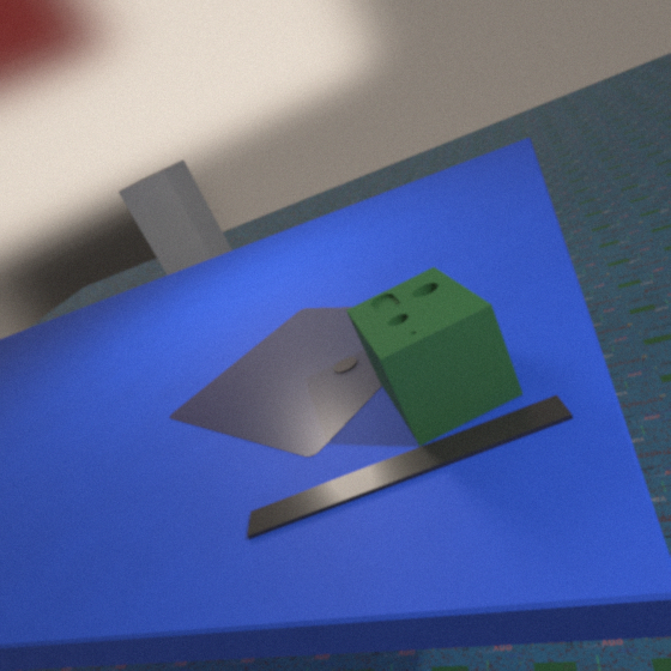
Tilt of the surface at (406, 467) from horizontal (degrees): 0 degrees
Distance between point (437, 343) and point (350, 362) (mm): 189 mm
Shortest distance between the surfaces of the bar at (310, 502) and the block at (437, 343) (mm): 5 mm
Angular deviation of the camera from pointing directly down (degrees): 67 degrees
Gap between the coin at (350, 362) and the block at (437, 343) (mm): 51 mm
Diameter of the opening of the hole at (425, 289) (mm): 21 mm
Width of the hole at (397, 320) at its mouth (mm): 16 mm
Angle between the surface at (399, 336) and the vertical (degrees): 90 degrees
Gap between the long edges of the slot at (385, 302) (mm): 20 mm
